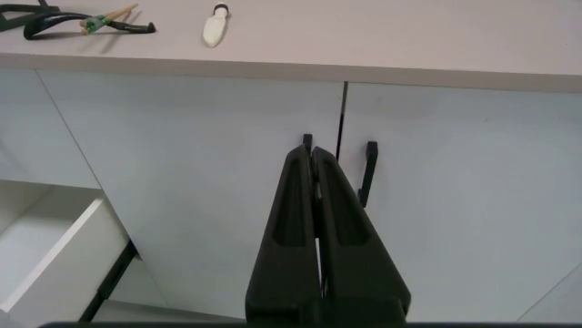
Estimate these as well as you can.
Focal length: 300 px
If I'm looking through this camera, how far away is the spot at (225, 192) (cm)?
The spot at (225, 192) is at a depth of 43.1 cm.
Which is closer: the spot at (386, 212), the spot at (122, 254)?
Between the spot at (386, 212) and the spot at (122, 254), the one closer to the camera is the spot at (386, 212).
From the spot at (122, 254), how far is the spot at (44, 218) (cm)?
Going straight from the spot at (122, 254) to the spot at (44, 218) covers 23.8 cm.
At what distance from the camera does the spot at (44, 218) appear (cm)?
Measured from the camera, the spot at (44, 218) is 66.5 cm away.
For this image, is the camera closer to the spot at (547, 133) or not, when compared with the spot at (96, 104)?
yes
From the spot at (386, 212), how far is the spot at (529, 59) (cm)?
The spot at (386, 212) and the spot at (529, 59) are 23.0 cm apart.
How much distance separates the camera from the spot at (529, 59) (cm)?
In this image, the depth of the spot at (529, 59) is roughly 29.6 cm.
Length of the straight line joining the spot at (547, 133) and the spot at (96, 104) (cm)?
A string stretched from the spot at (547, 133) to the spot at (96, 104) would measure 50.7 cm.
